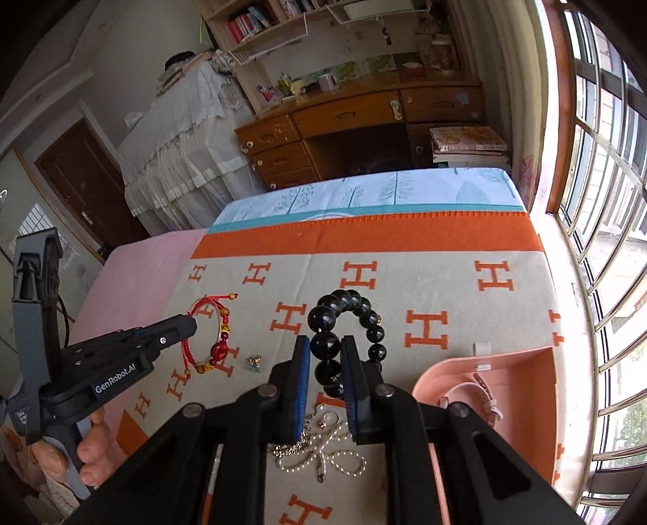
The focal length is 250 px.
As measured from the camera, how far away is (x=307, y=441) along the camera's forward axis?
21.5 cm

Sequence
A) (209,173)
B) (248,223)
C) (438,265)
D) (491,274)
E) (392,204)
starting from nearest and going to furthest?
(491,274) → (438,265) → (392,204) → (248,223) → (209,173)

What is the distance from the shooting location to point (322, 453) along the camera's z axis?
203mm

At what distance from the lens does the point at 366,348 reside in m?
0.260

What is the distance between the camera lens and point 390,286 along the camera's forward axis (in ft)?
0.967

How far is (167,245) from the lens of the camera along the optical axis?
0.945 m

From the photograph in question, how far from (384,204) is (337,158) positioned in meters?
1.059

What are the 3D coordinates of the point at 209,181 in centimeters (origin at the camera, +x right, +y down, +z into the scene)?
(-69.3, -58.3, 129.5)

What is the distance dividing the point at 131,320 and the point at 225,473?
0.987 m

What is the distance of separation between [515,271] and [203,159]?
58.18 inches

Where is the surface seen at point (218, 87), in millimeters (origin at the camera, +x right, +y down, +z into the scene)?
(-592, -1071, 987)

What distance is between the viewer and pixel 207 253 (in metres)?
0.504

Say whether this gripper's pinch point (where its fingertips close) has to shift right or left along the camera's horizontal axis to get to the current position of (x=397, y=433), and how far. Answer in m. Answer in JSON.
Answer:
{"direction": "right", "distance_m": 0.020}

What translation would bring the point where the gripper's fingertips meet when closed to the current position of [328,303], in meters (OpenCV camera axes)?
(0.001, -0.021, 0.017)

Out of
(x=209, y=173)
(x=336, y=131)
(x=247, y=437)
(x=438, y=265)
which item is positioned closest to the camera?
(x=247, y=437)

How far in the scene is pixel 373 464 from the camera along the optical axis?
0.181m

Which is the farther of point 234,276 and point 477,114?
point 477,114

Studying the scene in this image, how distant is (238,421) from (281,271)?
12.71 inches

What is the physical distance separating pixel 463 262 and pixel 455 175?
20.8 cm

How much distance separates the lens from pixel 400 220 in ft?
1.164

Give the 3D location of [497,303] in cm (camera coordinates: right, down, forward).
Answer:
(19.4, 2.9, 22.7)

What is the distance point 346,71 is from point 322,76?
401 millimetres

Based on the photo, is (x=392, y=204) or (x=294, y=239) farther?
(x=294, y=239)

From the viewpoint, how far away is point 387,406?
0.072 meters

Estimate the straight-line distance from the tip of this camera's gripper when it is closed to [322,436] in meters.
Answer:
0.151

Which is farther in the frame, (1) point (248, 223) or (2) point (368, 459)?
(1) point (248, 223)

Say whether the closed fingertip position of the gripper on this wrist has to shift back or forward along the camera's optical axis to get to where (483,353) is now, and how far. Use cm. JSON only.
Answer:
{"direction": "forward", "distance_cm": 5.0}
